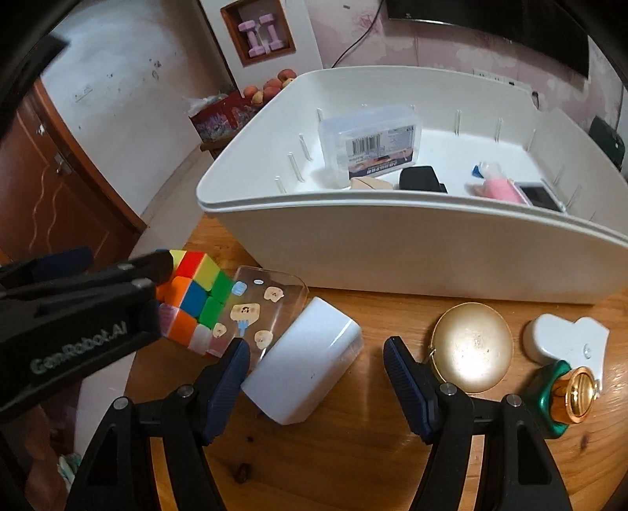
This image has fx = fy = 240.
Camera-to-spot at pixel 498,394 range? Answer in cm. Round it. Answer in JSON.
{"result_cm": 10}
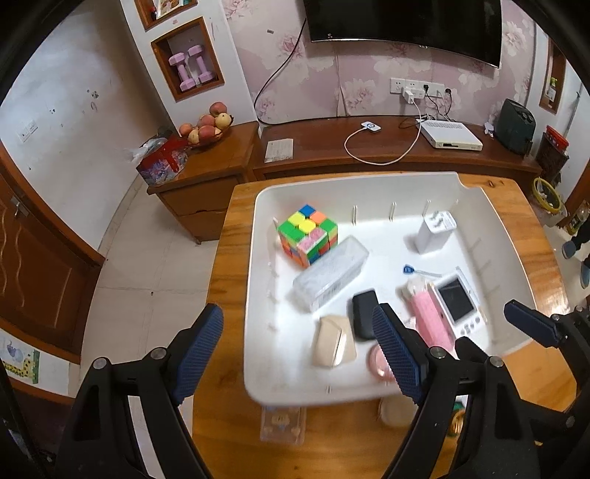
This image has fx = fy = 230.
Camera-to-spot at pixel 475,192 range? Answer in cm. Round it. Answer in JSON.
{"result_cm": 24}
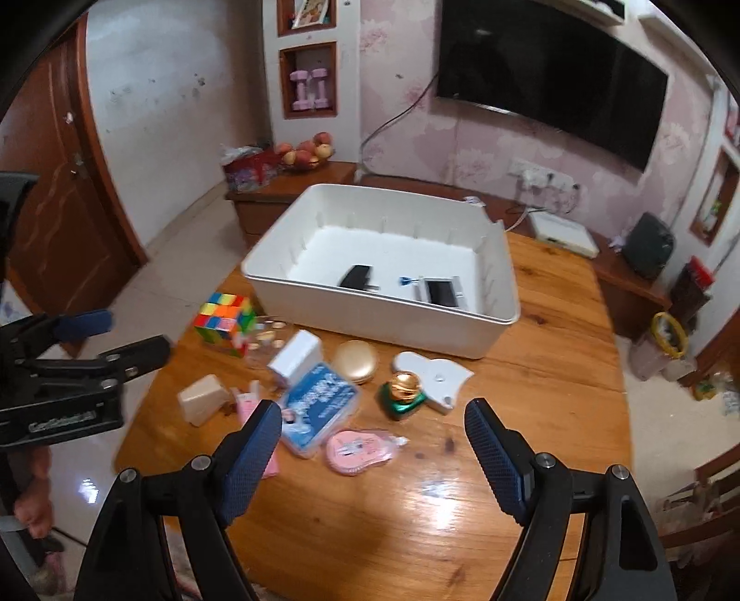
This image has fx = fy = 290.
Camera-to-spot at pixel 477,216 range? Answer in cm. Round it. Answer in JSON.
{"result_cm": 42}
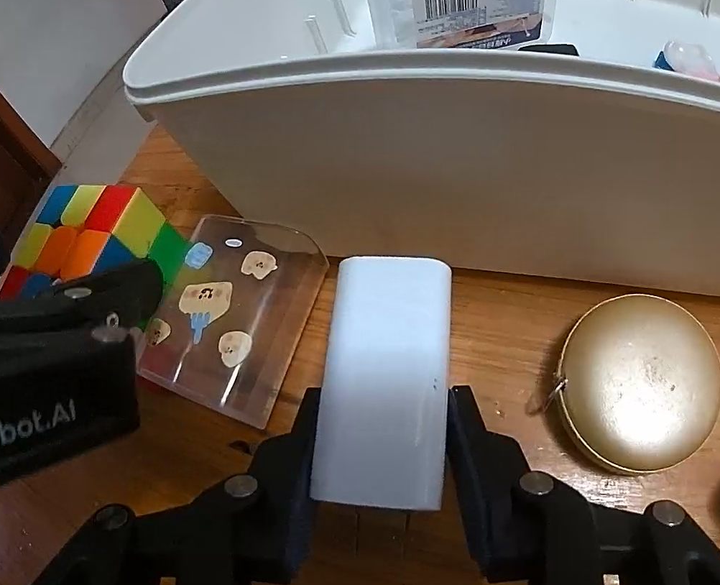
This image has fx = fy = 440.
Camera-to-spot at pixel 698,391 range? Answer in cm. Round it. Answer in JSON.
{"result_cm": 9}
